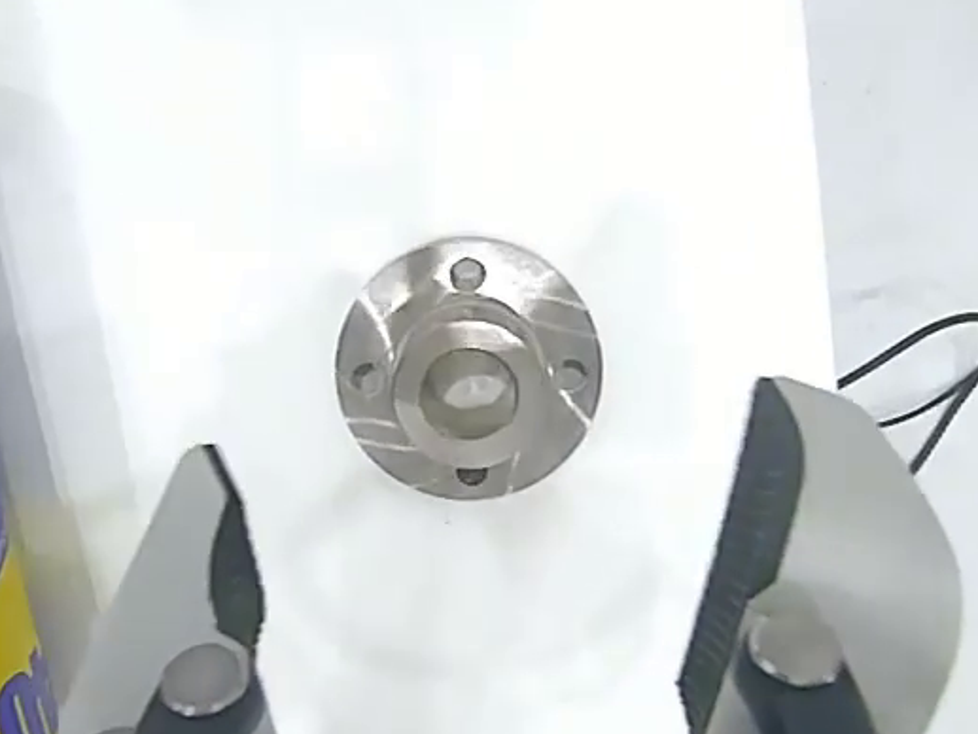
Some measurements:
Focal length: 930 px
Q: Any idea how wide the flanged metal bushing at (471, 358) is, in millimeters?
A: 54
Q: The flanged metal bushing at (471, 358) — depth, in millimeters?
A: 183
